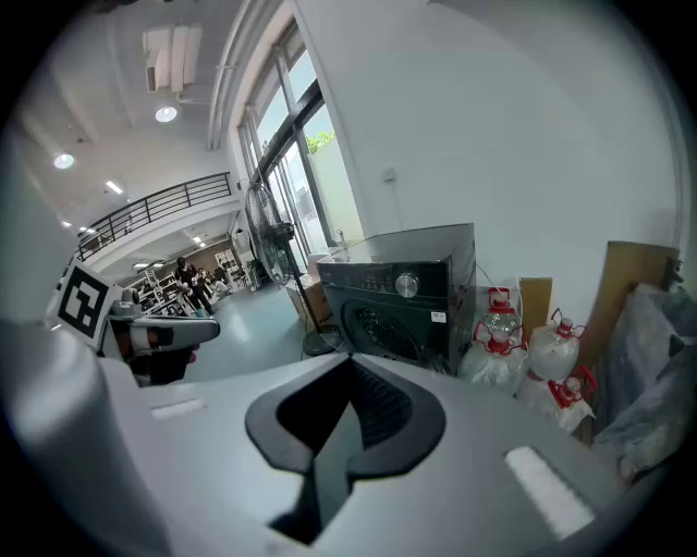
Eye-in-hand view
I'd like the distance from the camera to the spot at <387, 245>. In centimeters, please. 66.4 centimeters
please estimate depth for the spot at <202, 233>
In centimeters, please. 443.0 centimeters
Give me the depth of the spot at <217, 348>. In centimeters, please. 179.3 centimeters
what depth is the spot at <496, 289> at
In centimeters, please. 66.6 centimeters
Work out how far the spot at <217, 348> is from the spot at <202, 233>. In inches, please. 192.8 inches
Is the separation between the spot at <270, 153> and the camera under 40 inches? no
